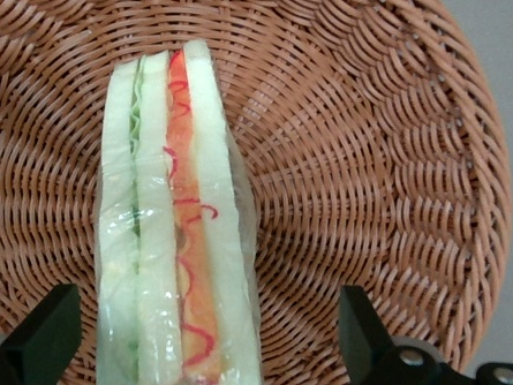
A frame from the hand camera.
Does the right side of the frame lie nearer to the basket located at (x=370, y=98) than the left side does? Yes
To find the basket located at (x=370, y=98) in a copy of this photo rotated 180 degrees, should you look on the right or left? Left
Is it false that the sandwich located at (x=176, y=236) sits right of the photo's centre? Yes
